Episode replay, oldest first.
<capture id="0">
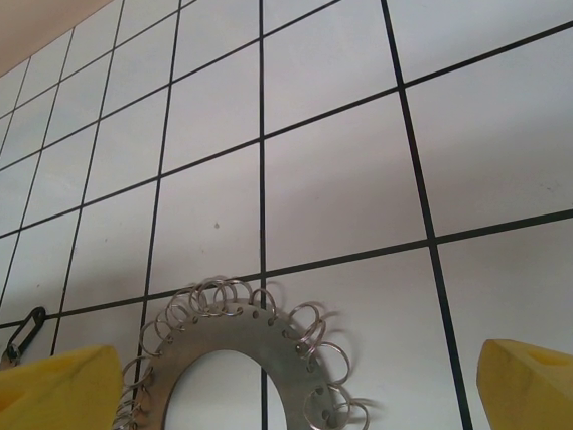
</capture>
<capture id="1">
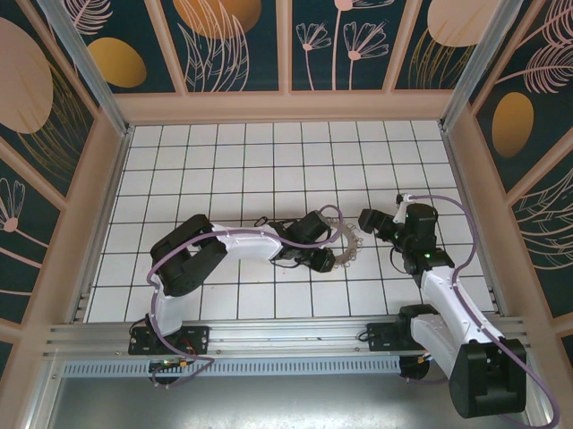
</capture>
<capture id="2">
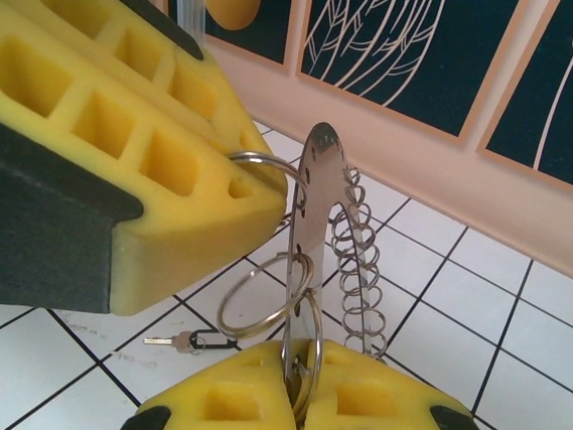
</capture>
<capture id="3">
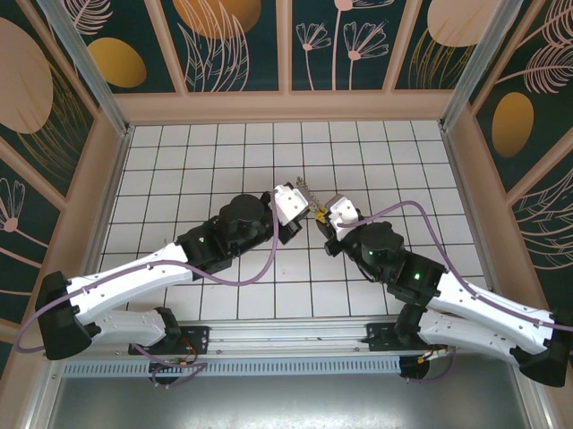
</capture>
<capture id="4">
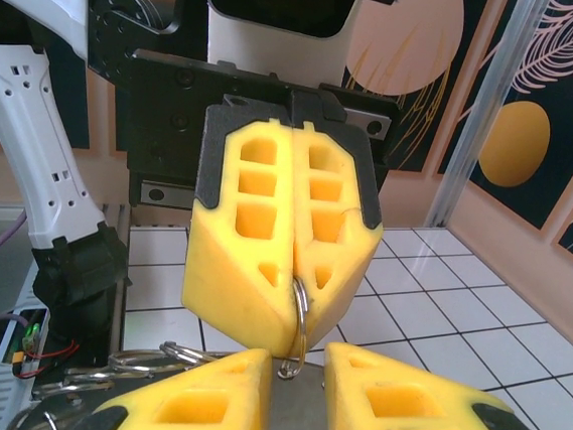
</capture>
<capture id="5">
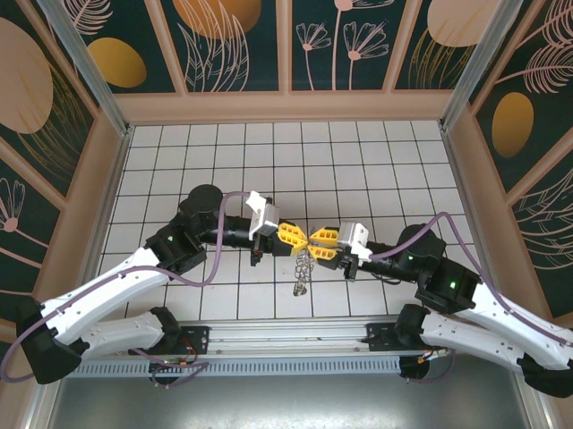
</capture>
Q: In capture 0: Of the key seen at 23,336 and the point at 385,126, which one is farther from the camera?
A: key seen at 23,336
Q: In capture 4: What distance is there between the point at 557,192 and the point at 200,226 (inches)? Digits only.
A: 32.3
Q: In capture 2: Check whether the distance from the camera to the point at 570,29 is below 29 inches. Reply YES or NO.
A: YES
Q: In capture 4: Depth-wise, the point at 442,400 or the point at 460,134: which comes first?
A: point at 442,400
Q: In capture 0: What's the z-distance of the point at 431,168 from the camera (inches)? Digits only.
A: 8.3
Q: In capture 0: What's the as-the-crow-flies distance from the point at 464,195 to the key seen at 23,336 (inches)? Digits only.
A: 14.2
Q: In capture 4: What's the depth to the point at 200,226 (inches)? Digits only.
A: 3.7
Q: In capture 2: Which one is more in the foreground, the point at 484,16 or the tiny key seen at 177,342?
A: tiny key seen at 177,342
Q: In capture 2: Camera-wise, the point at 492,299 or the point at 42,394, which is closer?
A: point at 42,394
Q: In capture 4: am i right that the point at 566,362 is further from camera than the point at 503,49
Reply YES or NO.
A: NO
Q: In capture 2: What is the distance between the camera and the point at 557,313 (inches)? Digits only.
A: 19.6
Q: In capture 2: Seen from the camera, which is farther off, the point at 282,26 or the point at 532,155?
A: point at 282,26
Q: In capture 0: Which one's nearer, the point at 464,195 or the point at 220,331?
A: point at 464,195
